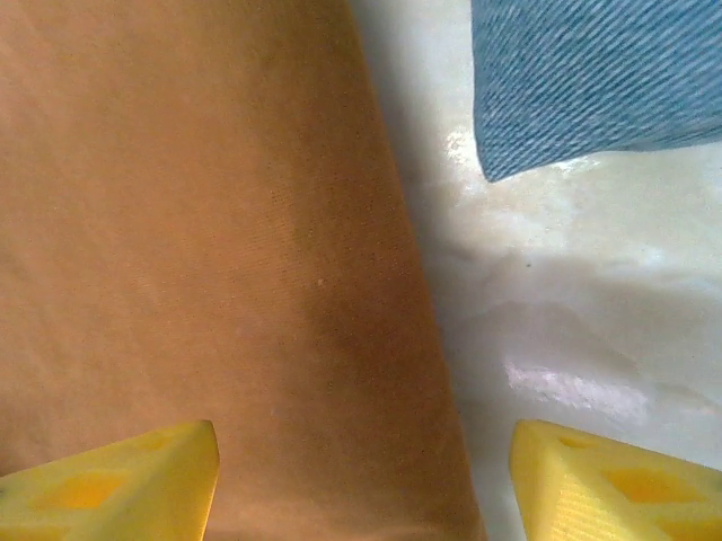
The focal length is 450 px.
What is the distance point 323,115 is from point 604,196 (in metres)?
0.06

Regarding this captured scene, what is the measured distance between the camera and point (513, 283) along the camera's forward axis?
110 mm

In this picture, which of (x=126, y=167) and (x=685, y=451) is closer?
(x=685, y=451)

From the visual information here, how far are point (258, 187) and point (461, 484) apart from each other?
0.303 feet

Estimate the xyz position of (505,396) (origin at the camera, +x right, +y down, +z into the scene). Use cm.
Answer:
(4.0, 3.3, 12.1)

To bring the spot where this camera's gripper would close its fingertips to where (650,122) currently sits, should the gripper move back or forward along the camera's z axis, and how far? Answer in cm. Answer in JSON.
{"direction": "back", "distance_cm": 2.9}

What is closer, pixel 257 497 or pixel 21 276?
pixel 257 497

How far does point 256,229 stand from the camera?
0.11 m

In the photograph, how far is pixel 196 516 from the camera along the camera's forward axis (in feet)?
0.27

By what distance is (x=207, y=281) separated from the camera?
12.1cm

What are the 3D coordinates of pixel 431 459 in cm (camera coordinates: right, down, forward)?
(1.8, 4.7, 11.3)

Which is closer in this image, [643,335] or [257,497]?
[643,335]

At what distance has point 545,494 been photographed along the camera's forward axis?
78 millimetres

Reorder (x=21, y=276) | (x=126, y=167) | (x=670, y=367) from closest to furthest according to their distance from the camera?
(x=670, y=367) → (x=126, y=167) → (x=21, y=276)

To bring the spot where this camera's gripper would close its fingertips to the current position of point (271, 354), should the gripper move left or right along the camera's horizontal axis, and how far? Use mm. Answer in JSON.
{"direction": "left", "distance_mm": 24}

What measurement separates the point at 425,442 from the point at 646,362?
0.06 meters

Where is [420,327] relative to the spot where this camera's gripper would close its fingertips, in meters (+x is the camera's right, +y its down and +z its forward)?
(0.014, -0.022, 0.016)

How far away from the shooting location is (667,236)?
3.60 inches

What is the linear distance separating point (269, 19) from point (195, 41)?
20 mm

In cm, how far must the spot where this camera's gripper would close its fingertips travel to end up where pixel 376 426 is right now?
1.9

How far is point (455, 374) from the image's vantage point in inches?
4.99

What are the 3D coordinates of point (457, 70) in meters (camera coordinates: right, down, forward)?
(0.022, -0.047, 0.102)

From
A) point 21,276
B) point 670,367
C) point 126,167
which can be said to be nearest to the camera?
point 670,367

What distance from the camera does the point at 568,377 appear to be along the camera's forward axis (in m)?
0.11

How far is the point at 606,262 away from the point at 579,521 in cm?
5.6

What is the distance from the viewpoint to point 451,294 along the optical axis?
0.12 meters

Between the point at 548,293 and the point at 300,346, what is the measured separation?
6.3 cm
